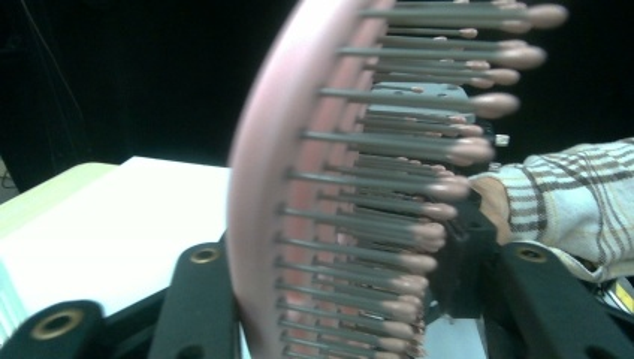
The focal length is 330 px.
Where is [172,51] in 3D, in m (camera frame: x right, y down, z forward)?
(-0.518, -0.458, 1.153)

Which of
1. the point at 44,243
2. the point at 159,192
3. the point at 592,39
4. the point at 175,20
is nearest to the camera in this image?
the point at 44,243

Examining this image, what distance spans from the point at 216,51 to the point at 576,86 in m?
1.09

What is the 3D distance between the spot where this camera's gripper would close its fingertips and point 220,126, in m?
1.21

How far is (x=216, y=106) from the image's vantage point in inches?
47.57

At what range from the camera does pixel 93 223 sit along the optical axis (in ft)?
1.26

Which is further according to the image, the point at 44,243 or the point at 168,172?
the point at 168,172

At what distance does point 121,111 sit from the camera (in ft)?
4.41

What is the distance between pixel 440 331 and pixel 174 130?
1.28 metres

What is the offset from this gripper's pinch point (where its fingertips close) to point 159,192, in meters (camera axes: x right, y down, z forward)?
(-0.230, 0.010, 0.337)

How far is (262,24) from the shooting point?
40.03 inches

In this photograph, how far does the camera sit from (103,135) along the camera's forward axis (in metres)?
1.35

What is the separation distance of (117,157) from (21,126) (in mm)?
376

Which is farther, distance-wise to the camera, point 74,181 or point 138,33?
point 138,33

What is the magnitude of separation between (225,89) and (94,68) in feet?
1.76

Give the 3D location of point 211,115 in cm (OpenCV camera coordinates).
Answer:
(-40.3, -24.2, 123.2)

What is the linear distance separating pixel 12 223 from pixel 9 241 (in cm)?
8.4

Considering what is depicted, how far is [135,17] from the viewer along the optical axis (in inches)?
44.75

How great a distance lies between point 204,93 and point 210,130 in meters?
0.15

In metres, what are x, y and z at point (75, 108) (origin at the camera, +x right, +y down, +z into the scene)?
(-0.918, -0.270, 1.220)

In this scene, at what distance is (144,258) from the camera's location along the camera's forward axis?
339mm

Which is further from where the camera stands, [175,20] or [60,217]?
[175,20]

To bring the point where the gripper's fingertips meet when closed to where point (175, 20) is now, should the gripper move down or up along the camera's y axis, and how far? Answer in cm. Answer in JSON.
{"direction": "up", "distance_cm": 55.0}

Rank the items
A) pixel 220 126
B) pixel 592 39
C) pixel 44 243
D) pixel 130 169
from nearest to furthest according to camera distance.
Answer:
pixel 44 243 → pixel 130 169 → pixel 592 39 → pixel 220 126

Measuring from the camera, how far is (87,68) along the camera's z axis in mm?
1212

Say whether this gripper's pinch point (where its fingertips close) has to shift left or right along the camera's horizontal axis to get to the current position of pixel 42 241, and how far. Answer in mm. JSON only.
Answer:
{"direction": "left", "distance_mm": 310}

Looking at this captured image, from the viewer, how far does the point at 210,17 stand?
105.6 centimetres
